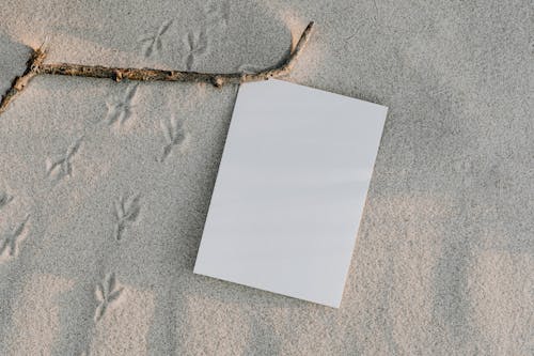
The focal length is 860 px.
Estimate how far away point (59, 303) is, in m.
0.892
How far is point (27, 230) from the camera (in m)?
0.892
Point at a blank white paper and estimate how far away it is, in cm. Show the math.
Pixel: (291, 189)
Opposite edges: (263, 288), (318, 91)
Size in pixels = √((318 − 263)² + (288 − 91)²) = 205 px
True size ≈ 21.0 cm
Distance from the camera = focal length × true size / size in pixels = 860 × 21.0 / 205 = 88.1 cm
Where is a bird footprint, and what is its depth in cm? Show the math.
Pixel: (107, 295)
Opposite edges: (97, 320), (114, 274)
Size in pixels = √((114 − 97)² + (320 − 274)²) = 49 px
True size ≈ 5.1 cm
Distance from the camera = focal length × true size / size in pixels = 860 × 5.1 / 49 = 89.5 cm
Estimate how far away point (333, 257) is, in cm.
88.4
